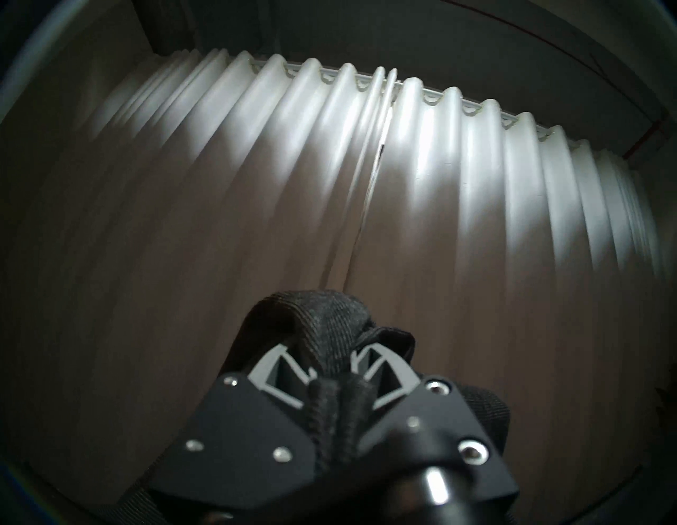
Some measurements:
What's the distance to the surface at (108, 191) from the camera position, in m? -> 1.014 m
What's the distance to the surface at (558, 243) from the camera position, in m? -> 1.029 m
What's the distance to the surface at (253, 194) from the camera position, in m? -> 1.031 m
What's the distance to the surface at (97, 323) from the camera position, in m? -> 0.806 m
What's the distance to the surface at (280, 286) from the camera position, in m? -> 0.908 m
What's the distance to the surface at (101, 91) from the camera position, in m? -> 1.260 m
